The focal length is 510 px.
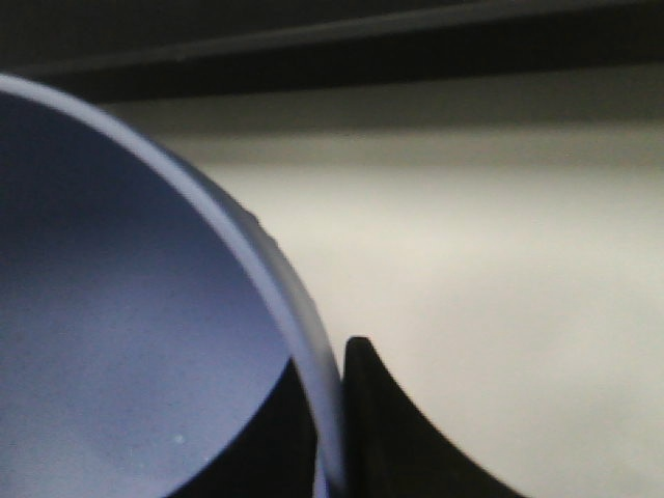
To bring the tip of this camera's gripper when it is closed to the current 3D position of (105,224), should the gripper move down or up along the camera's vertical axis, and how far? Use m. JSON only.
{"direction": "up", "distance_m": 0.036}

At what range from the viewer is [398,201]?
0.32m

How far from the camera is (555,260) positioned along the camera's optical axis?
0.28 meters

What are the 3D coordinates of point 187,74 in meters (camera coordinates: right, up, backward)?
(-0.082, 0.090, -0.281)

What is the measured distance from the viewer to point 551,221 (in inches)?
10.91

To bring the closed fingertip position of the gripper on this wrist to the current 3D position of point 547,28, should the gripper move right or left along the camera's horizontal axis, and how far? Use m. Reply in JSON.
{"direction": "right", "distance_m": 0.080}

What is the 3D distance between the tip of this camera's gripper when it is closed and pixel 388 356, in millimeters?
240

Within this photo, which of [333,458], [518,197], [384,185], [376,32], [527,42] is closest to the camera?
[333,458]

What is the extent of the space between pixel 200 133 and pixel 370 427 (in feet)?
1.08

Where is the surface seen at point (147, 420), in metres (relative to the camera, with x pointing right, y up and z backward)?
(-0.056, -0.054, -0.152)

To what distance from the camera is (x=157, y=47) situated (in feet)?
0.94

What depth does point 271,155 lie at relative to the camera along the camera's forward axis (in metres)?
0.35

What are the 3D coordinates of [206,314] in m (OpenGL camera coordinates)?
(-0.037, -0.022, -0.147)

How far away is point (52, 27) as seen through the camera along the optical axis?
0.35 m

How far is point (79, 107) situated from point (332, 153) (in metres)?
0.23

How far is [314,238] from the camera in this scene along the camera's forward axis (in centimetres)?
35.1

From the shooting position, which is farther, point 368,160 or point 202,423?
point 368,160

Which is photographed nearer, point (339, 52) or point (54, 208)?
point (54, 208)

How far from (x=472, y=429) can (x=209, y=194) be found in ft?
0.96

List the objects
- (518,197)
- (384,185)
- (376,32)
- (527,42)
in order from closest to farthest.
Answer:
(527,42) < (376,32) < (518,197) < (384,185)

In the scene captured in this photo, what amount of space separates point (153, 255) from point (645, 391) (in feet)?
0.88

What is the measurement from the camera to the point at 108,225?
143 mm

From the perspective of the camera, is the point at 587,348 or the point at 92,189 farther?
the point at 587,348

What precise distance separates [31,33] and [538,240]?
0.36 meters

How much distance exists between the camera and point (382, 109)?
30.4 centimetres

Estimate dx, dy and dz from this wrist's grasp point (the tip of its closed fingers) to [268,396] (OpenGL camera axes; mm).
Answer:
(-12, 4, 29)

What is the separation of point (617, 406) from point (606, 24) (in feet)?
0.68
